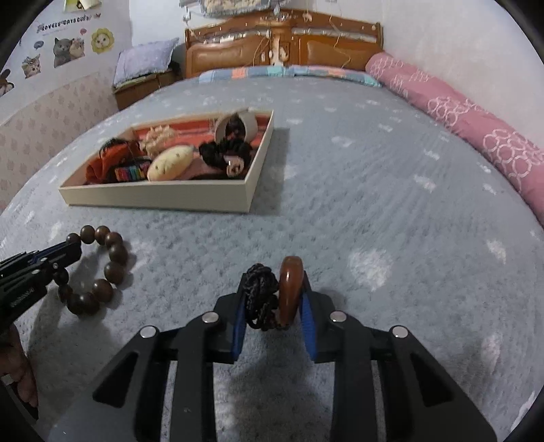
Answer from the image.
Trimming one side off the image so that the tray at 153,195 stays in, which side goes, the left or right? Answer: right
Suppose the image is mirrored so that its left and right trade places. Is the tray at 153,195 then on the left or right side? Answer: right
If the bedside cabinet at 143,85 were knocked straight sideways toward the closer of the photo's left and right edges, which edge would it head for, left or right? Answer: left
